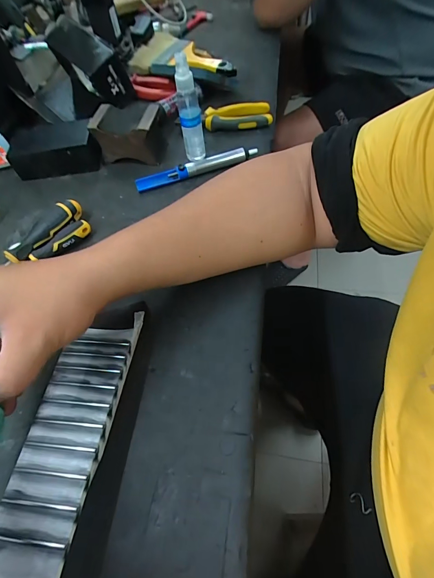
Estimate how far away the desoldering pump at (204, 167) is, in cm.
45.5
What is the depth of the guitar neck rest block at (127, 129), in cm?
48.2
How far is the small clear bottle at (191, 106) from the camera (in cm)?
43.1
